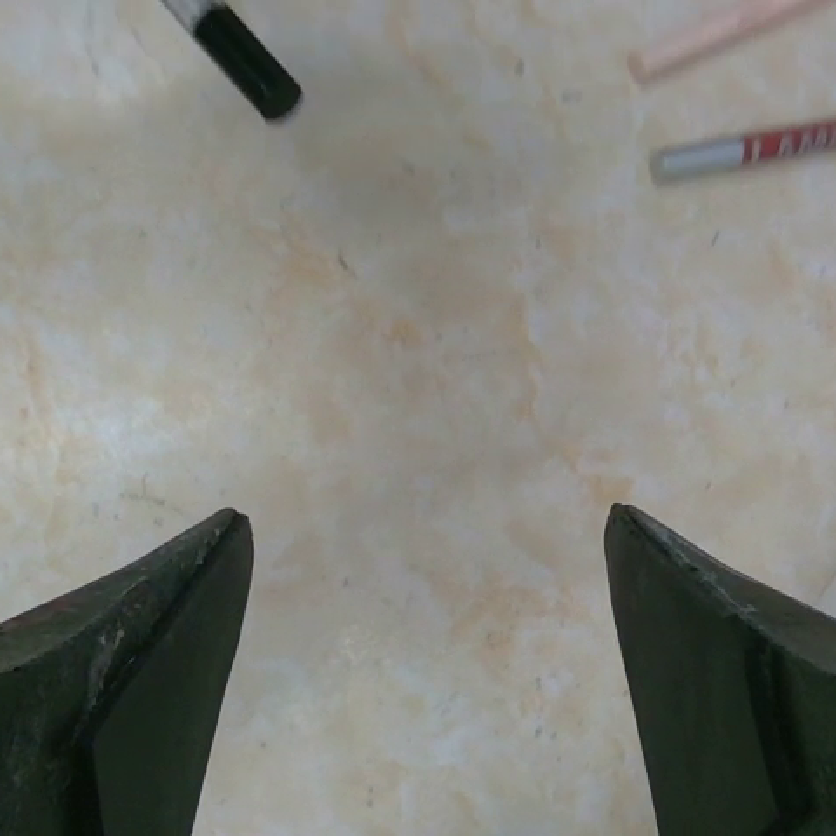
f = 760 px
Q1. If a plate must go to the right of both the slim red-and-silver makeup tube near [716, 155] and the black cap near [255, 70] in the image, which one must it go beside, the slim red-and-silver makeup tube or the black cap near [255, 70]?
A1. the slim red-and-silver makeup tube

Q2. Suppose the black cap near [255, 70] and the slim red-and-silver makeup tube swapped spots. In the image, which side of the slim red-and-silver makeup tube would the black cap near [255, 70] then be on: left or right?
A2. right

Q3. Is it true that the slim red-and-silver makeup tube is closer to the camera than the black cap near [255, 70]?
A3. no

